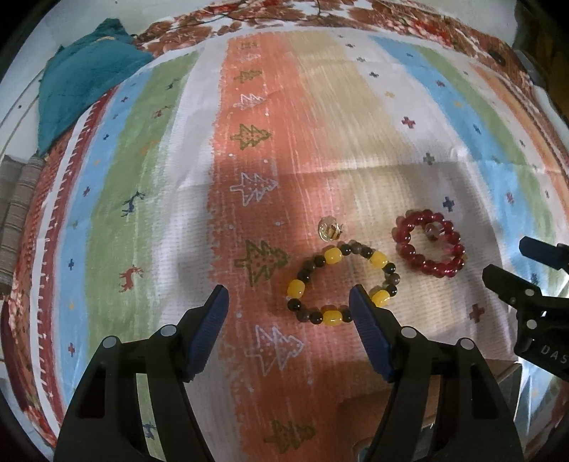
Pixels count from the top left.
<question>If this image were rotated a full 360 degrees, on which side of the striped bedcover seen at (202,173) would the small gold charm seen at (329,228) be, left or right?</question>
<answer>right</answer>
<question>Which side of the striped bedcover seen at (202,173), left or right from the camera's view, can a gripper come in from sideways with no risk of bumping the small gold charm seen at (329,228)?</question>
<answer>left</answer>
